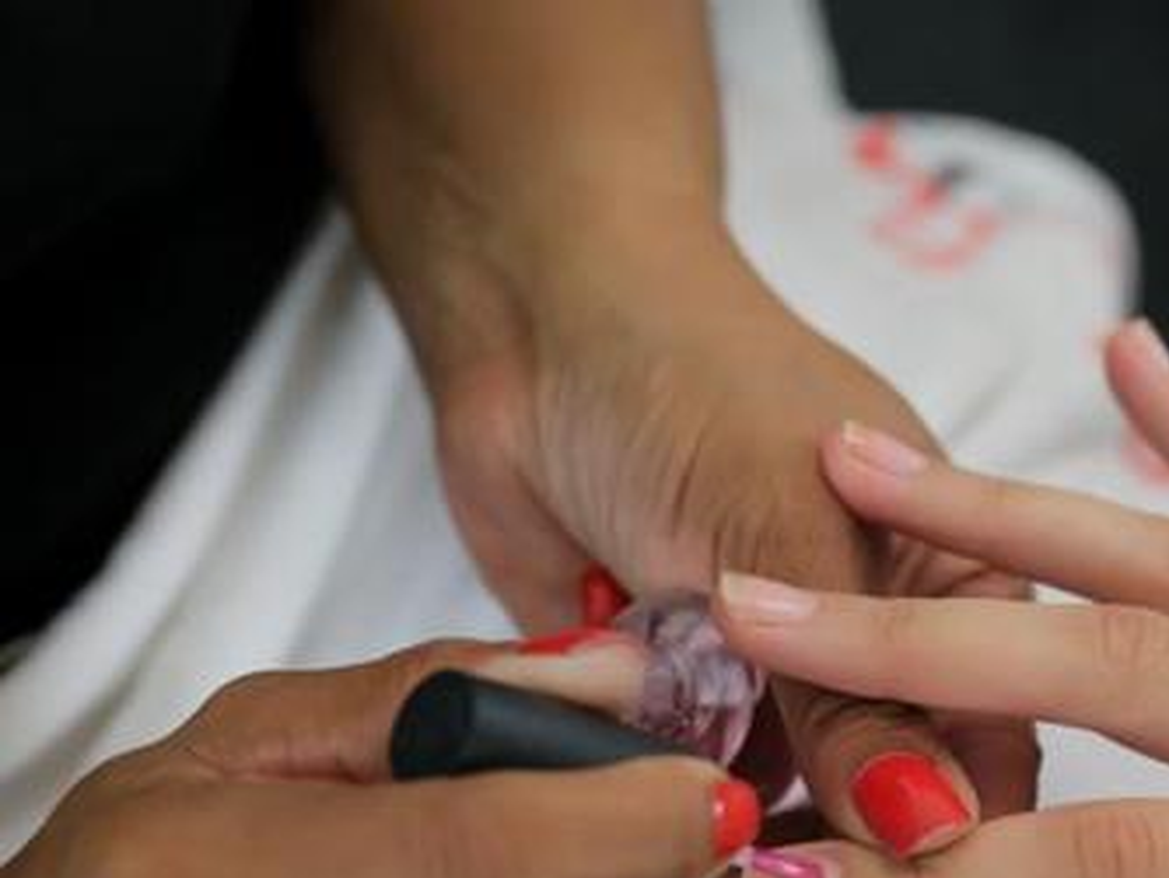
The camera depth at the nail polish applicator is 335 millimetres.
